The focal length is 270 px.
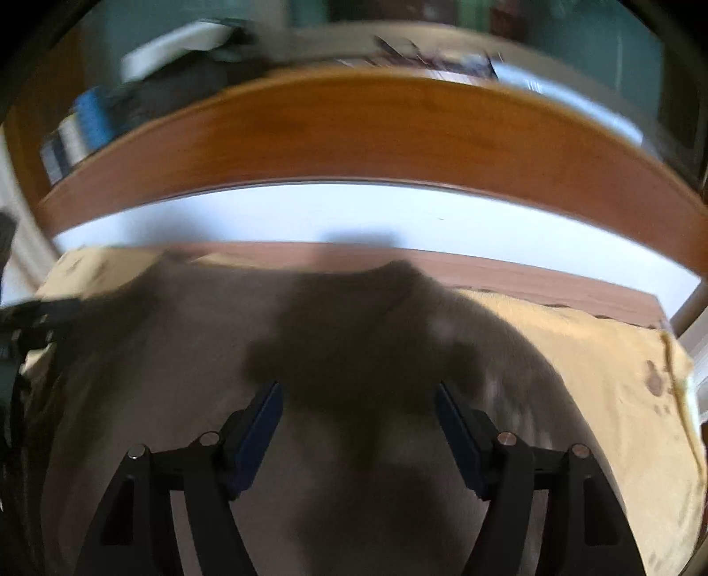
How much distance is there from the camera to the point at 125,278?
260 mm

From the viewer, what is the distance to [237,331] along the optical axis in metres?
0.18

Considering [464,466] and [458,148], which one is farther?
[458,148]

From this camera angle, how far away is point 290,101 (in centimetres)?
17.8

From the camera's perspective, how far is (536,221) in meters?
0.23

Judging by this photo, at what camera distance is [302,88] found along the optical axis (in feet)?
0.55

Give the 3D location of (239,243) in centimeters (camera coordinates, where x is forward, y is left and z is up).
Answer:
(30.5, 14.4, 7.5)

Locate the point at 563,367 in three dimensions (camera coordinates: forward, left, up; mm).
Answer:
(163, -159, -48)

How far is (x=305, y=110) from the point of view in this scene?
0.18 meters

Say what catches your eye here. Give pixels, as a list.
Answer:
- bright white band (398,212)

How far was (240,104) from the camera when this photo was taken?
0.18 metres

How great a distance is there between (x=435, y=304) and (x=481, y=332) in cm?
3.7

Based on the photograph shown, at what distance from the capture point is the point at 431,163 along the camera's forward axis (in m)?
0.21

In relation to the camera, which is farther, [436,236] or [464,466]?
[436,236]

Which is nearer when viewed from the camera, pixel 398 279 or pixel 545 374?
pixel 545 374

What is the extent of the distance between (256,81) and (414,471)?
31.5 centimetres

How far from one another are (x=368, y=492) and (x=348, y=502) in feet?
0.04

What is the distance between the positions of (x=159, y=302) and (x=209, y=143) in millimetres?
164
